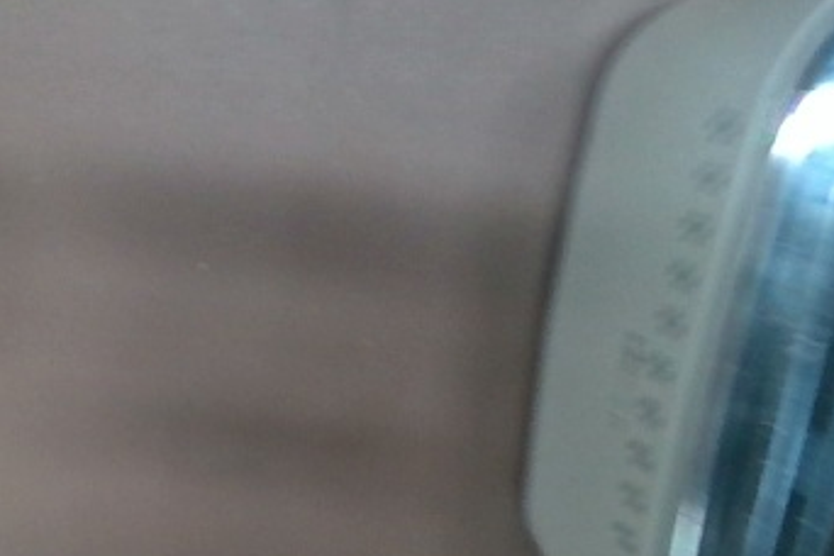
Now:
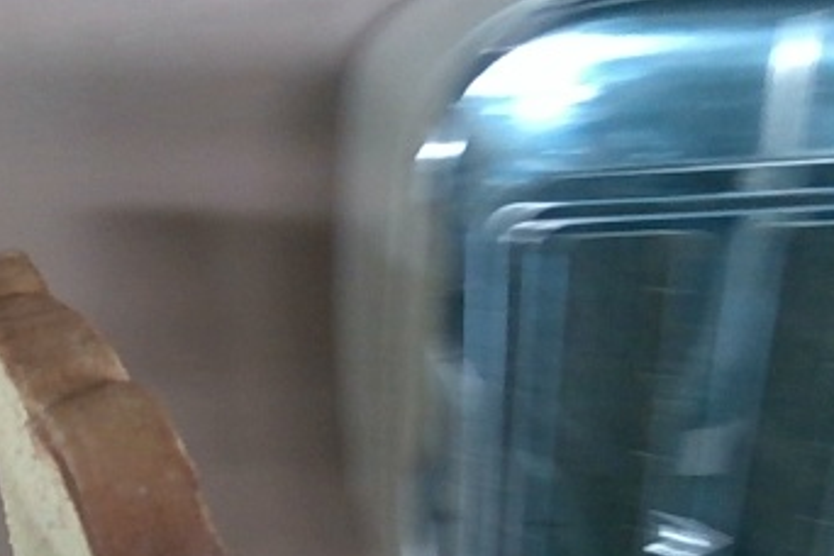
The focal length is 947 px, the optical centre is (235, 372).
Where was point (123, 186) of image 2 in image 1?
[342, 156]
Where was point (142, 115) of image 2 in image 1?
[376, 86]
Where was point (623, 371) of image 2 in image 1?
out of view
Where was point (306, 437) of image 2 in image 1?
[478, 447]
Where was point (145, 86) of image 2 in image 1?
[384, 57]
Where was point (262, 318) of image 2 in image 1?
[457, 313]
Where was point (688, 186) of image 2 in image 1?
out of view
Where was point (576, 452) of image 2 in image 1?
out of view
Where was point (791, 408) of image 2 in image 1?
out of view
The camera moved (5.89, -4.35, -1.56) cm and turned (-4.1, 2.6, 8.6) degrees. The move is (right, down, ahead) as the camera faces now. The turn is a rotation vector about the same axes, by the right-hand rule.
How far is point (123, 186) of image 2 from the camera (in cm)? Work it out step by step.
Match in image 1: (342, 156)
Lens distortion: small
With the camera's turn undone = (342, 156) rotated by (4.1, -2.6, -8.6) degrees = (261, 74)
Parallax in x = 261 - 123 = 138 px
Pixels from centre = 261 - 235 = 26 px
Depth = (focal length * move right - pixels from centre * move ahead) / parallax = (947 * 5.89 - 26 * (-1.56)) / 138 = (5577.83 - (-40.56)) / 138 = 5618.39 / 138 = 40.7 cm
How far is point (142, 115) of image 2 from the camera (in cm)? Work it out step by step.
Match in image 1: (376, 86)
Lens distortion: small
With the camera's turn undone = (376, 86) rotated by (4.1, -2.6, -8.6) degrees = (285, -3)
Parallax in x = 285 - 142 = 143 px
Pixels from centre = 285 - 235 = 50 px
Depth = (focal length * move right - pixels from centre * move ahead) / parallax = (947 * 5.89 - 50 * (-1.56)) / 143 = (5577.83 - (-78)) / 143 = 5655.83 / 143 = 39.6 cm
